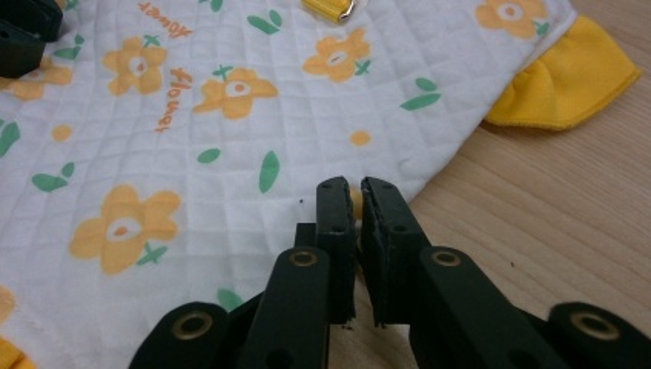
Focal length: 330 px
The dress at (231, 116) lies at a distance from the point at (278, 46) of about 4 centimetres.
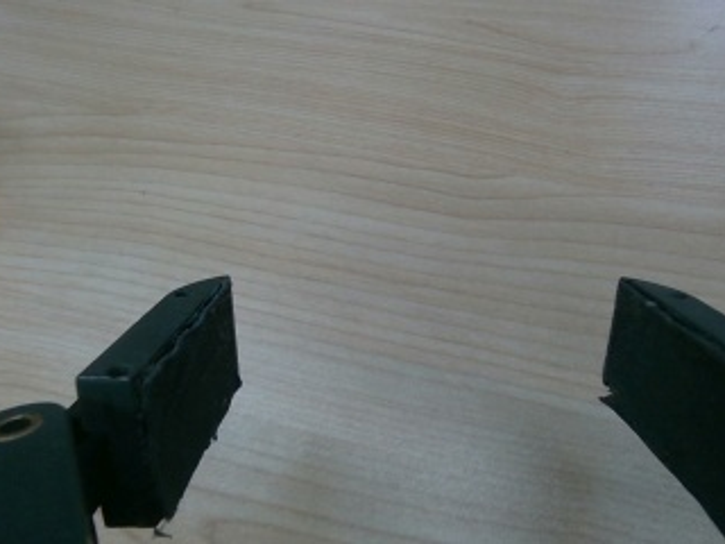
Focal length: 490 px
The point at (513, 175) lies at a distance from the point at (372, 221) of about 5 centimetres.
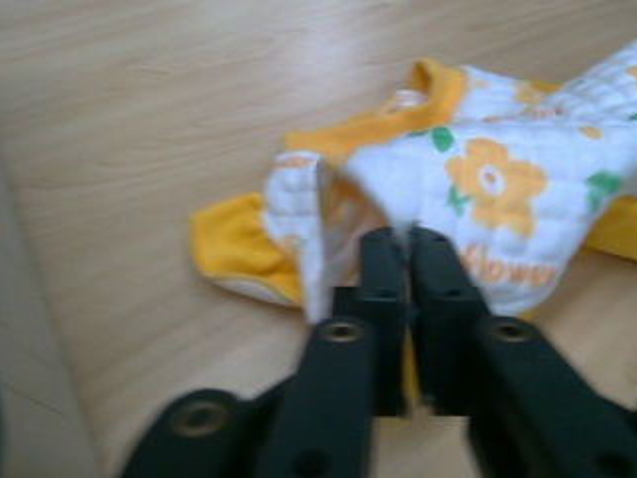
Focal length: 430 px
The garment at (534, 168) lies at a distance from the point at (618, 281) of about 12 centimetres.
